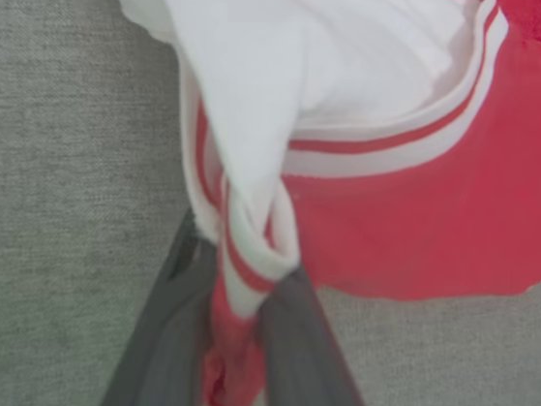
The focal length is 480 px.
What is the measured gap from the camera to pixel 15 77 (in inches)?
5.37

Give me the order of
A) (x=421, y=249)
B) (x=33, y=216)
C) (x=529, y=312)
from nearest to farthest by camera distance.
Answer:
(x=33, y=216) < (x=421, y=249) < (x=529, y=312)

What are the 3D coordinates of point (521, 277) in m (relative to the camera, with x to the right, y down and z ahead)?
(0.102, 0.030, 0.198)

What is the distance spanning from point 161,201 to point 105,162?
2.1cm

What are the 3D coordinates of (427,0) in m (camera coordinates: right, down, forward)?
(0.054, -0.070, 0.160)

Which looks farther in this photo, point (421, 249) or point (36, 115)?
point (421, 249)

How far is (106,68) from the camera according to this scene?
14.5 cm

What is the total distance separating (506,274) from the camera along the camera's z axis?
0.195 m

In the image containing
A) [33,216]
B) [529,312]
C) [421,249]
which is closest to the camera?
[33,216]

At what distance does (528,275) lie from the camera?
199mm

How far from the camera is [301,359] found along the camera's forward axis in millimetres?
67

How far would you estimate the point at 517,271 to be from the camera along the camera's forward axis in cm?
19.7

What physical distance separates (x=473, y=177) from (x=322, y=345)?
0.457 feet

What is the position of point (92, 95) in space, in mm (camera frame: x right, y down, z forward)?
(-55, -33, 143)

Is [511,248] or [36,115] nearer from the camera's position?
[36,115]

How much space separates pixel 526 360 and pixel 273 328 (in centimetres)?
17.6

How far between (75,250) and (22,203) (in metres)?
0.020

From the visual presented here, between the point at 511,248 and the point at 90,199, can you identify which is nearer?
the point at 90,199

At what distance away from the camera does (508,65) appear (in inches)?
7.48

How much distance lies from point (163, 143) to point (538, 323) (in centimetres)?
17.2

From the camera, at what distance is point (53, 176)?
0.454 feet

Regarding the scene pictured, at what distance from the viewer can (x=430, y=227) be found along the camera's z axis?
17.4 centimetres

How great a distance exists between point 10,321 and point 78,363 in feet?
0.076
